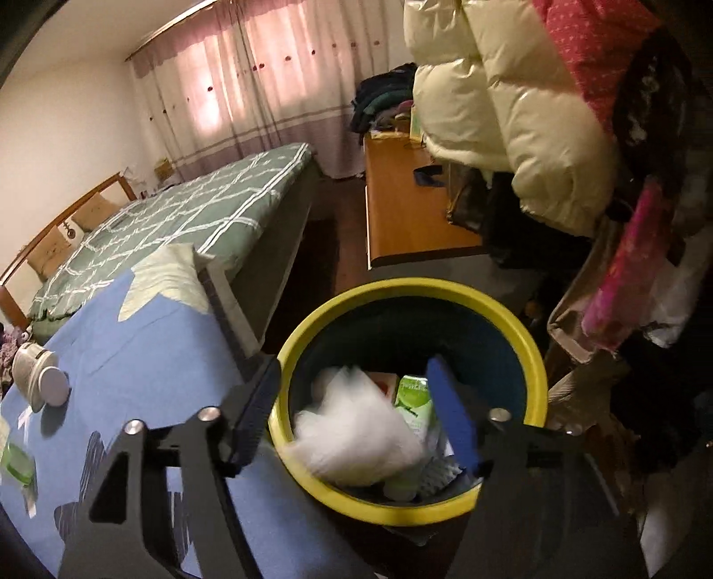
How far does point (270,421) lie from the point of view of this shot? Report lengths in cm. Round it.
19 cm
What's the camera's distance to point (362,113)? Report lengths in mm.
1885 mm
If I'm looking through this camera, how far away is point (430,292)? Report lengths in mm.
282 mm
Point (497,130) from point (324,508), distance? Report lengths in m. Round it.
0.34 m
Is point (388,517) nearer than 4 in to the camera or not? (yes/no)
no
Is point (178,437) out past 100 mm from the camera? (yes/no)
no
